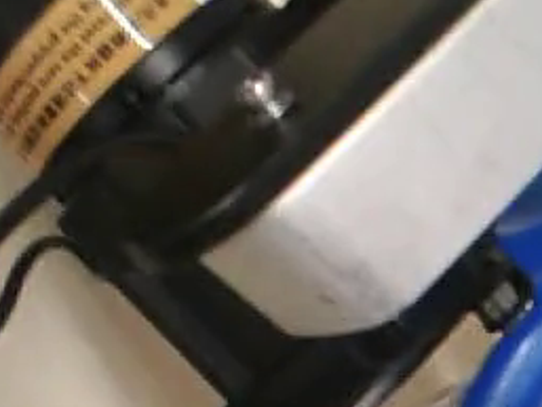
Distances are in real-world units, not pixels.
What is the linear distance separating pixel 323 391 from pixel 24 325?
15.0 cm

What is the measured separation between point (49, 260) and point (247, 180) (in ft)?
0.652

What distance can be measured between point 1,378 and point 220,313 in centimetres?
13.7

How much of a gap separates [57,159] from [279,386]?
5.0 centimetres

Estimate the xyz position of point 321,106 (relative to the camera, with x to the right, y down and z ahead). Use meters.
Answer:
(0.005, -0.010, 0.109)

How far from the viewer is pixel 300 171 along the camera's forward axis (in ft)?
0.344

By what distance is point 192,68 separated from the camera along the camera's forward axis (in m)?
0.154

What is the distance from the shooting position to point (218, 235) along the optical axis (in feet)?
0.355

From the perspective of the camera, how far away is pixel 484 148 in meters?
0.116

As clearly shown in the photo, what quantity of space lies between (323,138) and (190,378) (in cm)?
19.3

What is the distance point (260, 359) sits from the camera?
0.169 metres

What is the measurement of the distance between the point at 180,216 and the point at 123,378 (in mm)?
186

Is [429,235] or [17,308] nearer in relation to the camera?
[429,235]

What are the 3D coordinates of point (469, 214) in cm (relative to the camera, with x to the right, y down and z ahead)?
(2.2, 0.1, 11.6)

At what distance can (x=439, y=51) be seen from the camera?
11.1 cm

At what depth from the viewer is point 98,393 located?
0.942ft

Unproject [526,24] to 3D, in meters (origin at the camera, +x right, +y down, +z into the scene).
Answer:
(0.028, -0.020, 0.116)

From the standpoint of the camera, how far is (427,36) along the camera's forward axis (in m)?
0.111

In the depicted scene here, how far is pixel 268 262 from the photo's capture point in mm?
110
